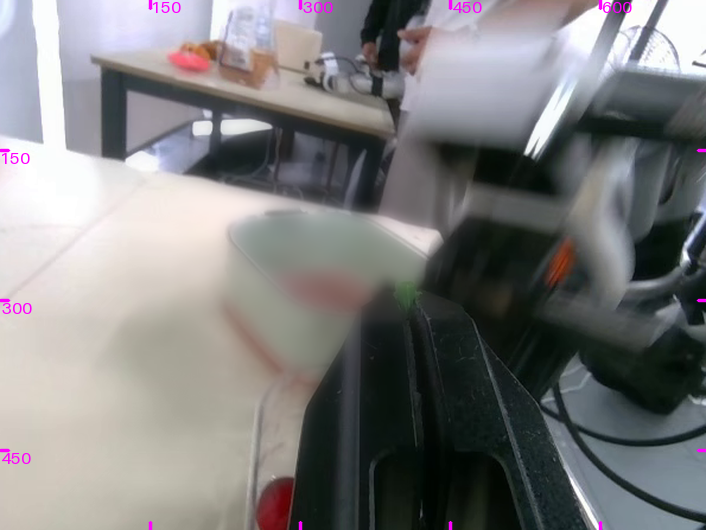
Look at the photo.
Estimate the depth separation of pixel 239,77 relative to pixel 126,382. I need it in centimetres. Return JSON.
{"answer_cm": 97.9}
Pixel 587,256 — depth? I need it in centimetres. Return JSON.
{"answer_cm": 13.6}
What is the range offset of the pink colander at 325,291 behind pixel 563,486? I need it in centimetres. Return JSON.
{"answer_cm": 36.7}
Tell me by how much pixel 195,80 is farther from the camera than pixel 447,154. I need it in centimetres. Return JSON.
{"answer_cm": 104.3}
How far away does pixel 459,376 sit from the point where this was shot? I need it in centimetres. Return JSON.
{"answer_cm": 6.4}
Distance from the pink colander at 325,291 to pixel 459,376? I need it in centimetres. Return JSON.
{"answer_cm": 36.0}
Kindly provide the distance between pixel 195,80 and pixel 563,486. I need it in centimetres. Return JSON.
{"answer_cm": 129.1}
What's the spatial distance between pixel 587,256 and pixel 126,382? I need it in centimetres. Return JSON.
{"answer_cm": 28.3}
